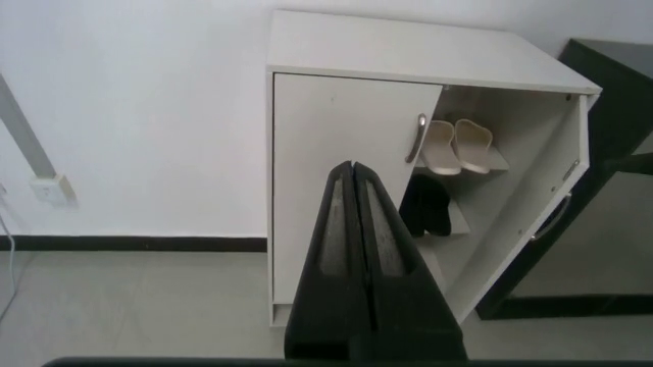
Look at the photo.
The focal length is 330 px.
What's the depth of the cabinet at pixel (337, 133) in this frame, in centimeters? 52.2 centimeters.
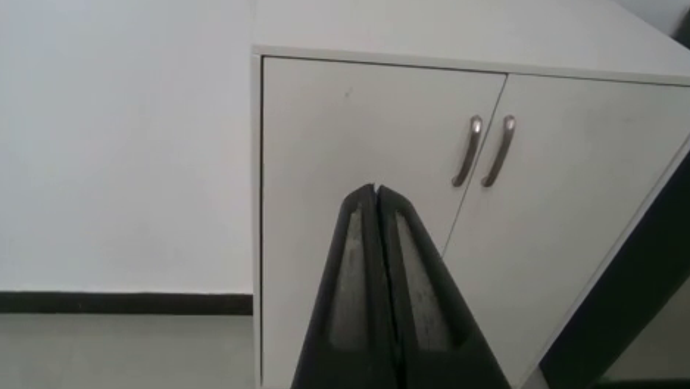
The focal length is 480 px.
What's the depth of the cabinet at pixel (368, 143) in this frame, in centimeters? 52.9 centimeters.
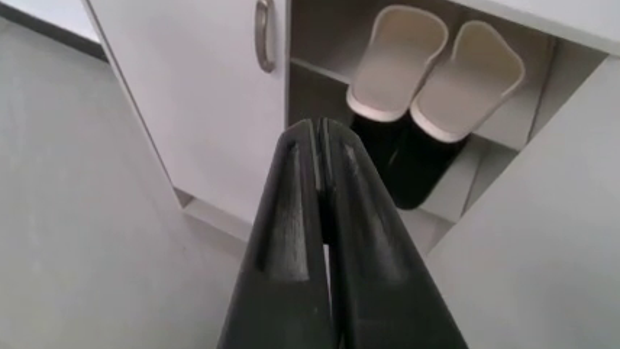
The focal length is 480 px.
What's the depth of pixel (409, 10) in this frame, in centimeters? 63.3 centimeters.
